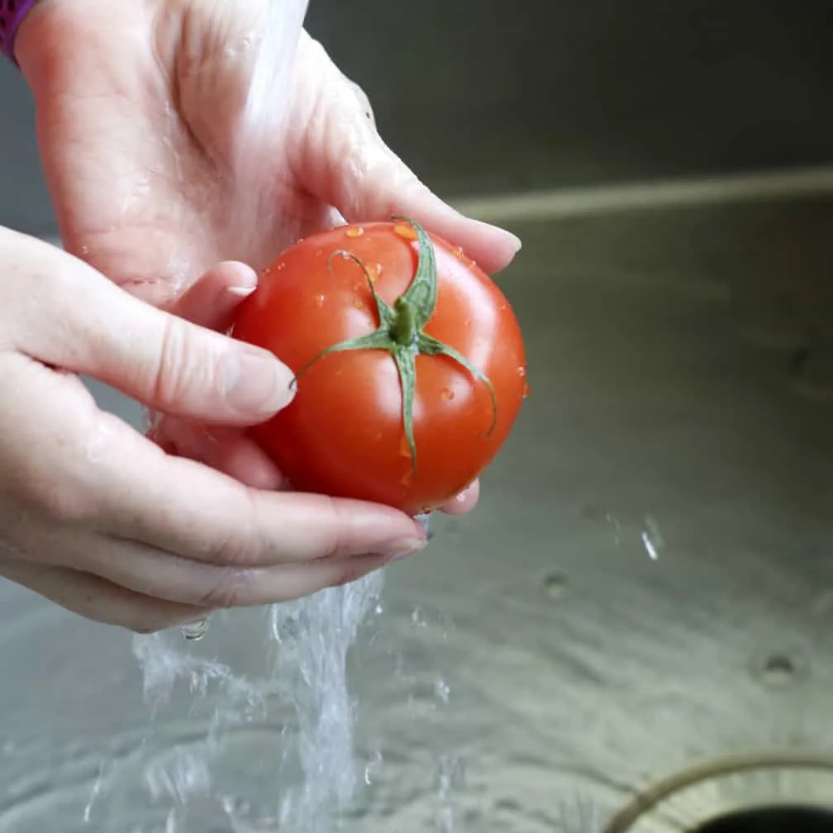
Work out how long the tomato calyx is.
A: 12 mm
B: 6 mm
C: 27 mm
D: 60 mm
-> D: 60 mm
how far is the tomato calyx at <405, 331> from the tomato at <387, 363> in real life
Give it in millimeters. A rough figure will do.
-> 8 mm
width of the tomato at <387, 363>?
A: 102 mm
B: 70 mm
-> B: 70 mm
